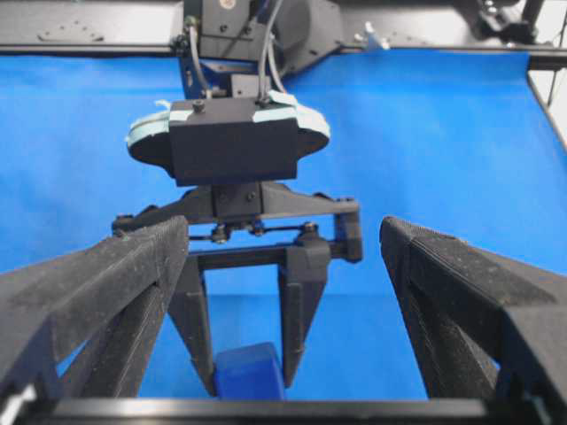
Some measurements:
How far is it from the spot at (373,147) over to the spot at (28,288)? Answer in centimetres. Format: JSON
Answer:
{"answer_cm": 49.0}
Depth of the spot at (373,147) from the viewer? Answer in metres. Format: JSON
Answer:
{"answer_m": 0.564}
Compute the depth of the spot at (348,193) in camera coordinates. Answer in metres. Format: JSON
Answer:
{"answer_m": 0.522}
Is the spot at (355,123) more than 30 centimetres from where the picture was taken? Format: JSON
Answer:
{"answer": true}
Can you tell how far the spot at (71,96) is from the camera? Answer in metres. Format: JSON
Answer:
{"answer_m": 0.608}
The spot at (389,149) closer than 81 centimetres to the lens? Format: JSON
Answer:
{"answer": true}
